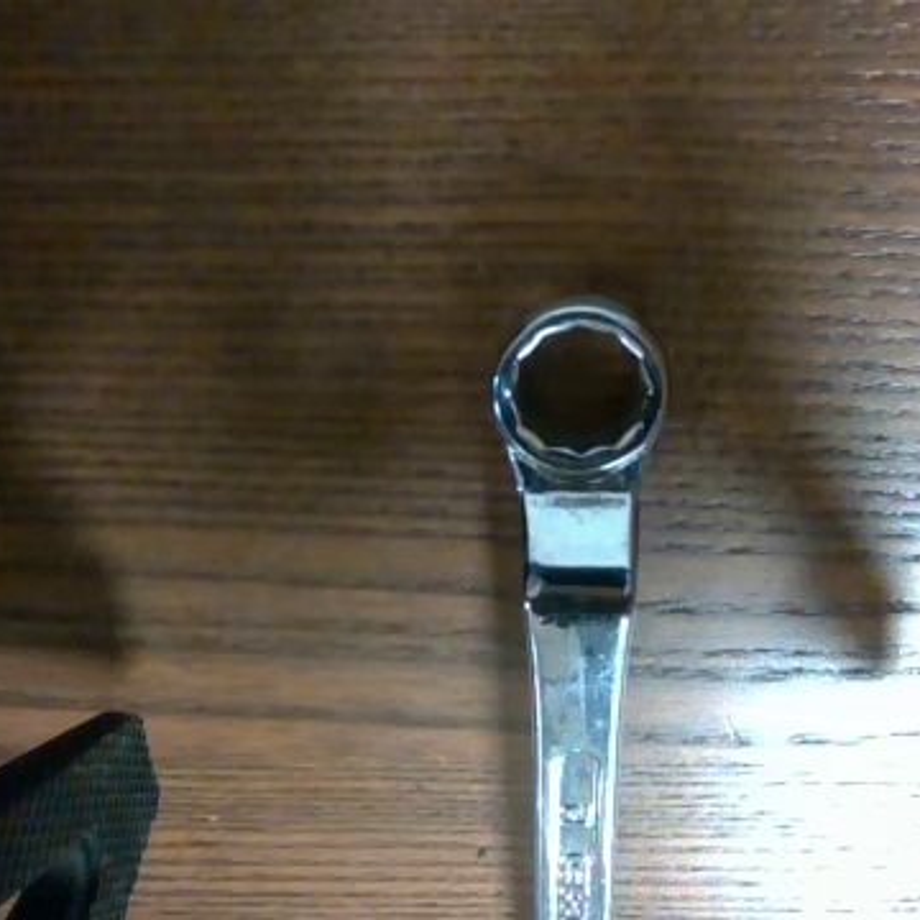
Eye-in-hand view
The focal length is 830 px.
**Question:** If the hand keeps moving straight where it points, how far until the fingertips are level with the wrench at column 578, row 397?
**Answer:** 0.7 in

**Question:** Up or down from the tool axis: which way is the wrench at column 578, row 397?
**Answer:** up

